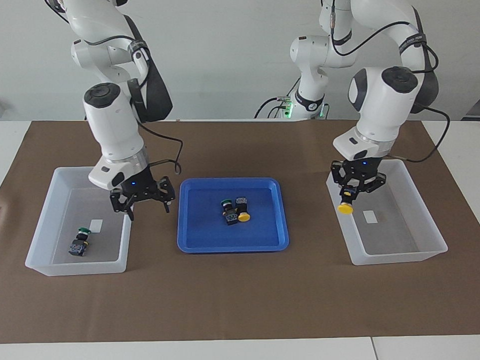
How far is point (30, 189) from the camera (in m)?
1.029
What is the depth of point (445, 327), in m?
0.813
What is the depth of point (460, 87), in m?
1.950
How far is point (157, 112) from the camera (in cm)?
66.6
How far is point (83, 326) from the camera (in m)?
0.791
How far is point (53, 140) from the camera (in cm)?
116.7
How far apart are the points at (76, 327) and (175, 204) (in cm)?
43.2
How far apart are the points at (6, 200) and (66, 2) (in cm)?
66.1
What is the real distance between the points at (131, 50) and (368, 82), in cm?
52.6
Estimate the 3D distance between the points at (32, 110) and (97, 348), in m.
1.709
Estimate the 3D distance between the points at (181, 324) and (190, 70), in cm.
140.9
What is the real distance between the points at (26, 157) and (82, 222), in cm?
37.0
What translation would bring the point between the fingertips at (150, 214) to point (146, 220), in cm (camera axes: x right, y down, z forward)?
-5.2, 4.0, 17.5
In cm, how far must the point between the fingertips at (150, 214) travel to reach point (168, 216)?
18.9
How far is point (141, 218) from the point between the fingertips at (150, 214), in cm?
19.5
